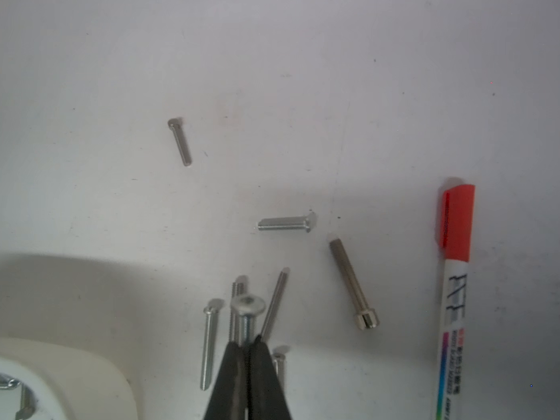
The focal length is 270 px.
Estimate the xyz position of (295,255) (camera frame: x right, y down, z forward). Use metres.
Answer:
(0.009, 0.027, 0.178)

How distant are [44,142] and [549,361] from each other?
1.193 ft

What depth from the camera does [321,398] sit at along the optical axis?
160 millimetres

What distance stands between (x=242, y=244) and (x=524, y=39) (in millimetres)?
243

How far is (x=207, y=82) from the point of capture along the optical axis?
21.2 cm

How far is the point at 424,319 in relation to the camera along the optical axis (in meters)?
0.17

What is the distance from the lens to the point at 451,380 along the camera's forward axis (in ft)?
0.50

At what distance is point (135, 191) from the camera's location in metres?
0.19

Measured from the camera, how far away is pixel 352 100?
0.681ft

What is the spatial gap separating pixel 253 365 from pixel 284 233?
0.11 meters

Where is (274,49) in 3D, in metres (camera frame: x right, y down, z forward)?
(-0.006, -0.123, 0.220)

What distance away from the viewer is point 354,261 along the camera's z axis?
0.585 feet

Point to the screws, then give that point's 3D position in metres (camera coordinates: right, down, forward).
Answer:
(208, 345), at (-0.044, 0.077, 0.160)

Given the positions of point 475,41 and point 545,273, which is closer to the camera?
point 545,273

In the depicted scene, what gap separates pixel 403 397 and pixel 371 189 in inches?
4.41

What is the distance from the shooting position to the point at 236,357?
83 mm

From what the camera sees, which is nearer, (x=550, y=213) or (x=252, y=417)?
(x=252, y=417)

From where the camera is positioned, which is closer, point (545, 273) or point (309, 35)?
point (545, 273)

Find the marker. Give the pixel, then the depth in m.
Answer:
[453,297], 0.165 m
